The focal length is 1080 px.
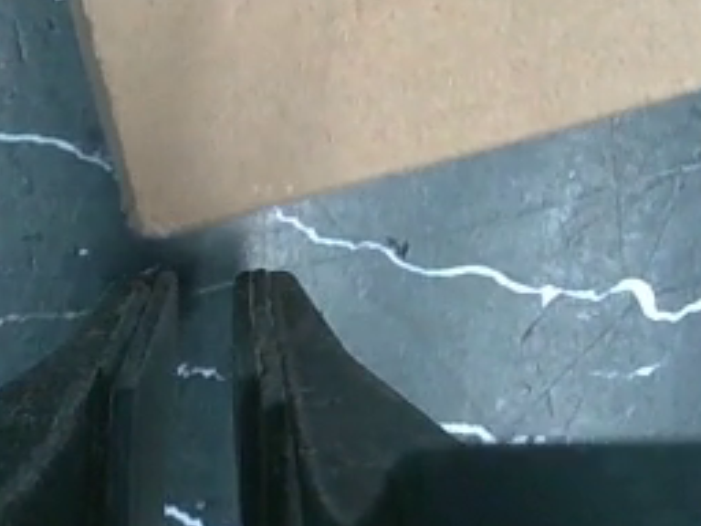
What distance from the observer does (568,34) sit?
125 mm

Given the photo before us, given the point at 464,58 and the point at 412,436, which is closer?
the point at 412,436

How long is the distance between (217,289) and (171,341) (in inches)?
0.55

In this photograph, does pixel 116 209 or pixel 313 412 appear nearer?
pixel 313 412

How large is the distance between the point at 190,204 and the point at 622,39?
54 mm

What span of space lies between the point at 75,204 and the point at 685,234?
10.3 centimetres

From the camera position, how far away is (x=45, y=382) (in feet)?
0.32

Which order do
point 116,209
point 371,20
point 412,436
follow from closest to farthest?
point 412,436 → point 371,20 → point 116,209

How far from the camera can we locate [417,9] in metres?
0.12

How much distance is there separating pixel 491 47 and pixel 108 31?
43mm

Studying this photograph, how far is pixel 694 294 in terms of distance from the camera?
192 millimetres

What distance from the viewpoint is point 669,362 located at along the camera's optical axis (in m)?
0.19

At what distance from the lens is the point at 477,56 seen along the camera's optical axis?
123 mm

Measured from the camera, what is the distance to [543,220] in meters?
0.18

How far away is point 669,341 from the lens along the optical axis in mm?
192

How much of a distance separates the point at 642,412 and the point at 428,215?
52 mm

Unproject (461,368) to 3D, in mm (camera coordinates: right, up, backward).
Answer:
(18, -17, -185)

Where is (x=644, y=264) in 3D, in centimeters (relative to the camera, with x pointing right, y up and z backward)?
(5.0, 0.0, -18.9)

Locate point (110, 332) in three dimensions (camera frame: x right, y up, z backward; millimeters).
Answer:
(-26, -8, -118)

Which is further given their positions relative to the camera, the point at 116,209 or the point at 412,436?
the point at 116,209

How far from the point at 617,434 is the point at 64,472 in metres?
0.13

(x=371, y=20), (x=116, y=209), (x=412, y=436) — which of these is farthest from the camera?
(x=116, y=209)

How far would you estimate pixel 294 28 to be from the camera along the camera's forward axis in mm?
119
